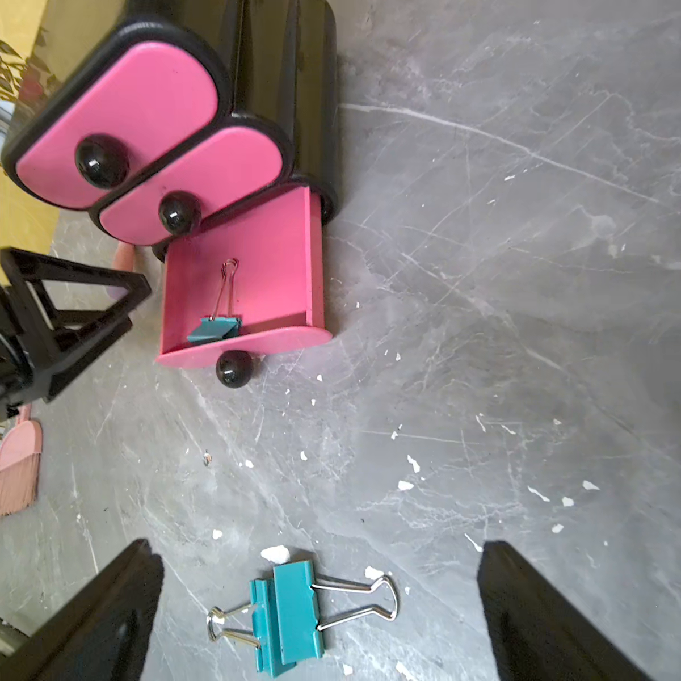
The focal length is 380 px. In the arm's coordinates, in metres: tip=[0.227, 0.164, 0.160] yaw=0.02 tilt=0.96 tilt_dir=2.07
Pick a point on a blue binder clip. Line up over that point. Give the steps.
Blue binder clip: at (287, 627)
Going straight down, the gripper lands at: (467, 523)
Offset right in the picture ≈ -0.114 m
Offset up in the picture ≈ -0.062 m
Picture right, in the arm's axes = (cos(yaw), sin(yaw)) = (cos(0.02), sin(0.02)) = (1.000, 0.020)
Picture up, in the arm's axes = (-sin(yaw), cos(yaw)) = (-0.020, 1.000)
Move = offset right × picture right + offset up × picture up = -0.114 × (1.000, 0.020) + (-0.062) × (-0.020, 1.000) = (-0.113, -0.064) m
New position = tip + move = (0.227, 0.164) + (-0.113, -0.064) = (0.114, 0.100) m
Length of the move = √((-0.113)² + (-0.064)²) = 0.130 m
Lined up before moving (within 0.02 m)? 0.130 ≥ 0.02, so no
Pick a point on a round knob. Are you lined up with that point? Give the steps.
Round knob: at (102, 154)
Going straight down, the gripper lands at: (467, 523)
Offset right in the picture ≈ -0.151 m
Offset up in the picture ≈ 0.196 m
Picture right, in the arm's axes = (cos(yaw), sin(yaw)) = (cos(0.02), sin(0.02)) = (1.000, 0.020)
Picture up, in the arm's axes = (-sin(yaw), cos(yaw)) = (-0.020, 1.000)
Move = offset right × picture right + offset up × picture up = -0.151 × (1.000, 0.020) + 0.196 × (-0.020, 1.000) = (-0.155, 0.193) m
New position = tip + move = (0.227, 0.164) + (-0.155, 0.193) = (0.072, 0.357) m
Length of the move = √((-0.155)² + 0.193²) = 0.248 m
Lined up (within 0.02 m)? 0.248 ≥ 0.02, so no
